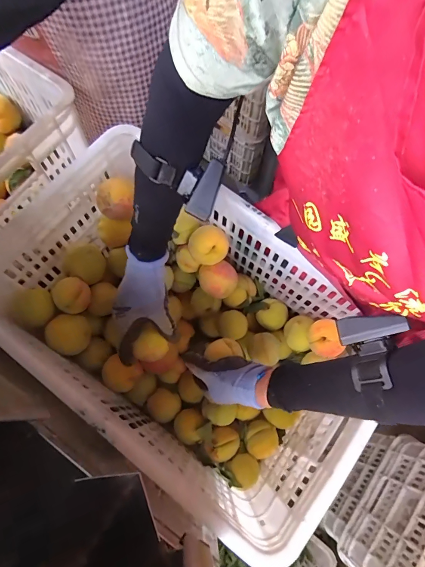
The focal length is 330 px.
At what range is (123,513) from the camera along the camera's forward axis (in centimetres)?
26.4

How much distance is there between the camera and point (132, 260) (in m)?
0.45

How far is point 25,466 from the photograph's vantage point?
0.28 m

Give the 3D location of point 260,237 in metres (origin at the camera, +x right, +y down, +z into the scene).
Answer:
(0.069, -0.065, 0.487)

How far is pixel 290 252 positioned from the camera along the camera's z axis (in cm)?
46.4

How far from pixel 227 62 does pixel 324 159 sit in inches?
4.67

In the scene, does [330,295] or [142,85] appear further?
[142,85]

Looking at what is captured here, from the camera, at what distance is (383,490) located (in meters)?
0.79

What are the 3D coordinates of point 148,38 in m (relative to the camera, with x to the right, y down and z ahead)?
(-0.093, -0.354, 0.512)

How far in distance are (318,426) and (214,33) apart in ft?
1.58

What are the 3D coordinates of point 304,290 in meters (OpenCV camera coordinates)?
(0.146, 0.013, 0.525)

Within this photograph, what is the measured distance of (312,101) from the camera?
0.780 feet

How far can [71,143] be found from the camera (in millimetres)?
579

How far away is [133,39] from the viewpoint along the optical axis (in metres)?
0.50

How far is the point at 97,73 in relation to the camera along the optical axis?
1.748 ft

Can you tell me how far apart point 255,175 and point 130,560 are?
4.725 feet

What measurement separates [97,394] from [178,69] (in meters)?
0.38

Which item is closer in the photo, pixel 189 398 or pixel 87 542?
pixel 87 542

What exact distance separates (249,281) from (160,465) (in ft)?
1.15

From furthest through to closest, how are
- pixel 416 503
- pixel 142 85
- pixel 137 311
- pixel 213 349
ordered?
pixel 416 503 > pixel 142 85 > pixel 213 349 > pixel 137 311

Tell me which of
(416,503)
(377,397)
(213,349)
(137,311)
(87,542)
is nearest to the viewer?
(87,542)

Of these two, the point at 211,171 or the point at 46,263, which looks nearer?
the point at 211,171

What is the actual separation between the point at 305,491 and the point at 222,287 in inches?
12.40
